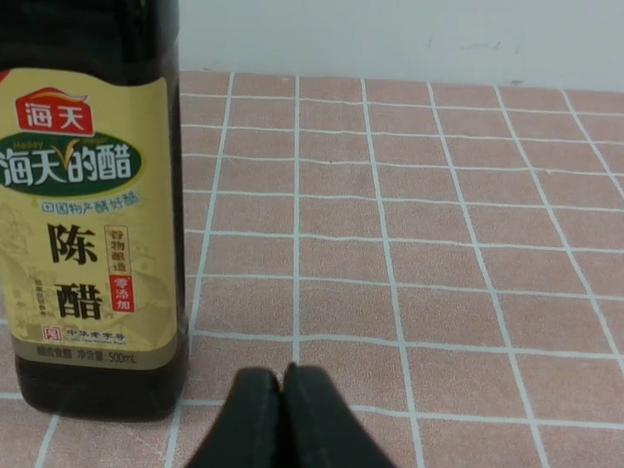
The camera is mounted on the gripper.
<question>Which has the larger distance to the camera, the surface at [408, 217] or the surface at [219, 340]?</question>
<answer>The surface at [408, 217]</answer>
<question>When you look at this photo, can you tell me which of the two, the surface at [475, 425] or the surface at [397, 218], is positioned farther away from the camera that took it?</question>
<answer>The surface at [397, 218]</answer>
<question>camera to the surface at [536, 285] distance pls
Report lengths in mm.</question>
<answer>412 millimeters</answer>
<question>Would you say the surface at [205, 306] sits under 600 millimeters away from the camera?</question>
<answer>Yes</answer>
<question>The surface at [489, 329] closer than 200 millimeters to the lens?</question>
<answer>No</answer>
<question>How much is the distance from the surface at [397, 218] to the surface at [475, 425] in mm?</question>
<answer>148 millimeters</answer>
